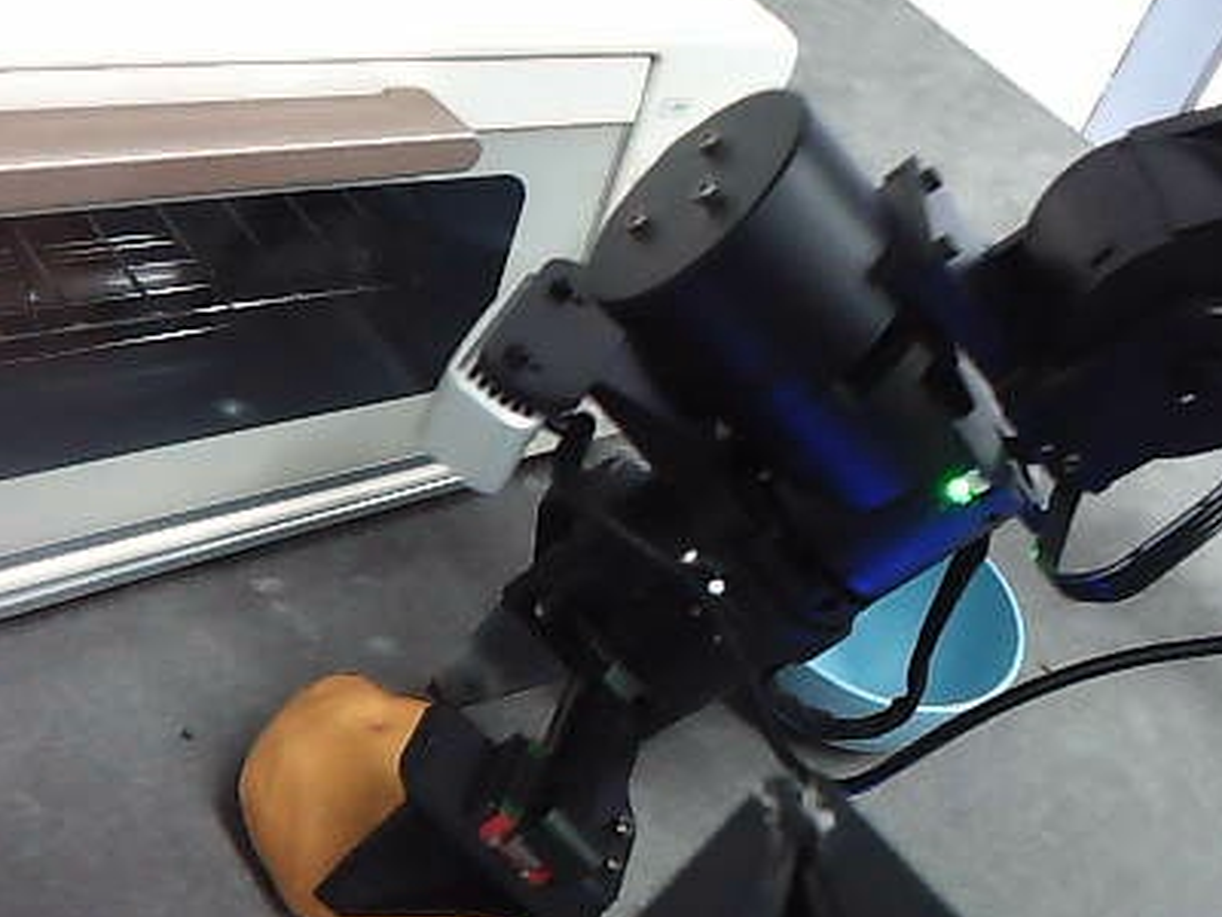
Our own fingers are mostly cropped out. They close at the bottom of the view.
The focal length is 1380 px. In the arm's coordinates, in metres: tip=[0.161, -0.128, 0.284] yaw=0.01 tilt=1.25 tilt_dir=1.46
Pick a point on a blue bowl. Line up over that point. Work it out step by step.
Blue bowl: at (884, 643)
Spot straight below the gripper: below the picture
Gap right in the picture: about 0.132 m
Gap up in the picture: about 0.327 m
Picture right, in the arm's axes = (cos(yaw), sin(yaw)) = (cos(0.01), sin(0.01)) = (1.000, 0.010)
Picture up, in the arm's axes = (-sin(yaw), cos(yaw)) = (-0.010, 1.000)
Move = gap right * picture right + gap up * picture up = 0.132 * (1.000, 0.010) + 0.327 * (-0.010, 1.000) = (0.129, 0.328) m
New position = tip + move = (0.161, -0.128) + (0.129, 0.328) = (0.290, 0.200) m
Distance to move = sqrt(0.129^2 + 0.328^2) = 0.352 m
Already lined up (within 0.02 m)? 0.352 >= 0.02, so no
